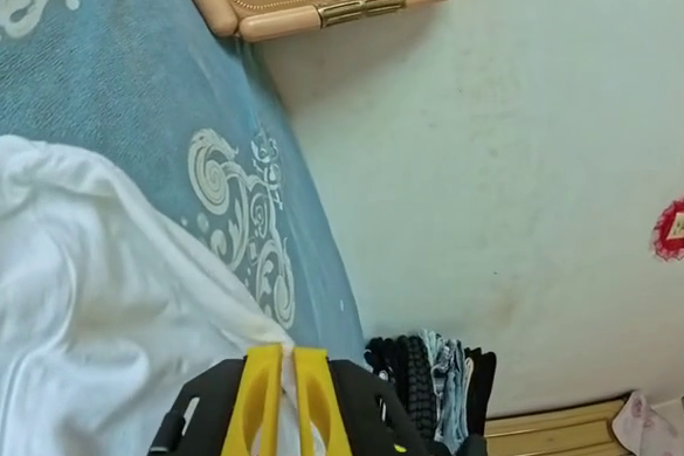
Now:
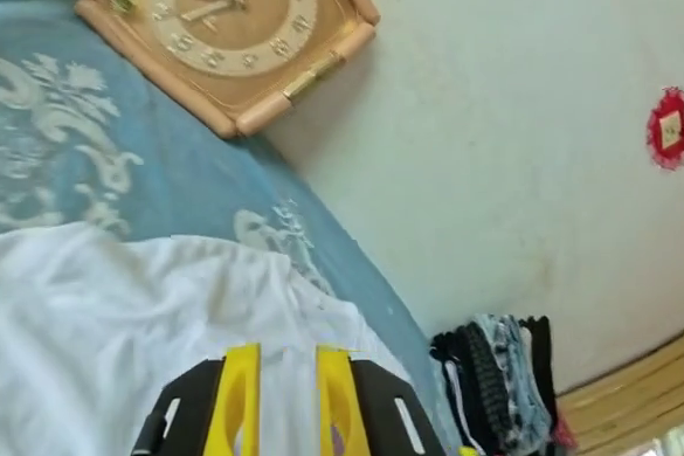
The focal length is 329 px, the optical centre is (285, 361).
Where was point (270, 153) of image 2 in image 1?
[264, 79]
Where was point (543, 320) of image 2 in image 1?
[489, 356]
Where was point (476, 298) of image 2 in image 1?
[426, 312]
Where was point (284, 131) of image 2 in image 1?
[291, 61]
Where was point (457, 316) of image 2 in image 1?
[401, 325]
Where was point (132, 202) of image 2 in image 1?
[23, 54]
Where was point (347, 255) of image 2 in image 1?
[315, 230]
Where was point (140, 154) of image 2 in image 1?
out of view
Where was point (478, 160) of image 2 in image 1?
[491, 176]
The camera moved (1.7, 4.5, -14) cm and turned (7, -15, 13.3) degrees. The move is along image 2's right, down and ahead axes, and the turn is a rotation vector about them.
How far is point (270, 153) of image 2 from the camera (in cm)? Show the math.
Match in image 1: (264, 79)
Lens distortion: too large to triangulate
Depth ~ 60.4 cm
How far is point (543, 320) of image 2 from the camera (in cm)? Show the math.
Match in image 1: (489, 356)
Lens distortion: too large to triangulate
Depth ~ 85.2 cm
